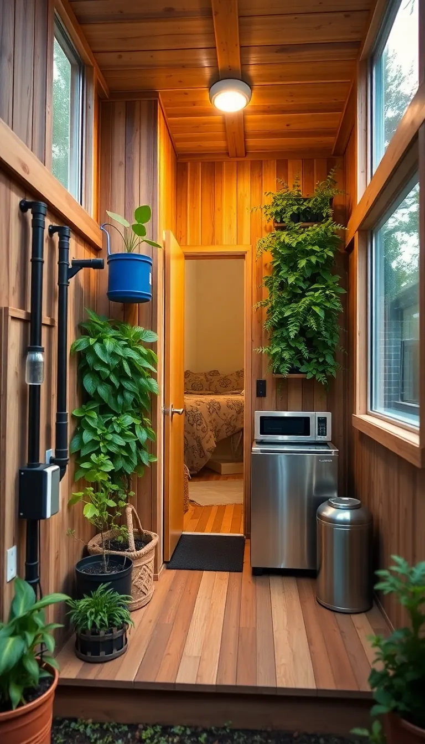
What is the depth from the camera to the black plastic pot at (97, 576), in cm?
214.3
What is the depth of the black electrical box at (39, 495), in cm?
175.3
